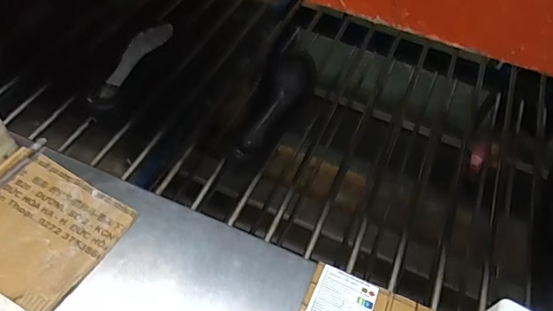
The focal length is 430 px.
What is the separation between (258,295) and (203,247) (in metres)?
0.10

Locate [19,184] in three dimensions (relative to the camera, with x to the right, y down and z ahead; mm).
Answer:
(-378, 43, 639)

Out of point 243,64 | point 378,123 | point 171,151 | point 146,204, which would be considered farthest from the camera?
point 378,123

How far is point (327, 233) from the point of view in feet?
4.38

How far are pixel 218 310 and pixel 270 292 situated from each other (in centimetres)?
6.9

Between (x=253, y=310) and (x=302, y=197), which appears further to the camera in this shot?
(x=302, y=197)

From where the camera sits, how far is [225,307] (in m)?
0.55

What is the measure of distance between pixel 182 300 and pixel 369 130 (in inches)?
34.94

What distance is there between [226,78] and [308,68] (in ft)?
0.69

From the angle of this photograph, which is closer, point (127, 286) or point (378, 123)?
point (127, 286)

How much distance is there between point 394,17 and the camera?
0.32 metres

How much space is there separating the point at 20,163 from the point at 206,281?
0.36m

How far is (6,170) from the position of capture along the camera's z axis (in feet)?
2.18

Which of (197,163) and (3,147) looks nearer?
(3,147)

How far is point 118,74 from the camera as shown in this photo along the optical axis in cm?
77.5

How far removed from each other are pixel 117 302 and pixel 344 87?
94.4cm

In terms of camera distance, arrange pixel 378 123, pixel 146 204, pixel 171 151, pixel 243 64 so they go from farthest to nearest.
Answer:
pixel 378 123 > pixel 243 64 > pixel 171 151 > pixel 146 204

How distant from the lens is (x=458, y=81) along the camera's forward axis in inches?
53.05

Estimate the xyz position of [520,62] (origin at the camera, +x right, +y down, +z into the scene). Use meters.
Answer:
(0.170, -0.065, 0.304)

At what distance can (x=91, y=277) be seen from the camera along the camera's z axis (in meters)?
0.56

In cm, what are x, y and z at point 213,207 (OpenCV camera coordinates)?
(-15.7, 13.0, 108.7)

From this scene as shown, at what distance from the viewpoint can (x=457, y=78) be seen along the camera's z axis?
1345 mm

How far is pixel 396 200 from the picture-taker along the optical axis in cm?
104.4
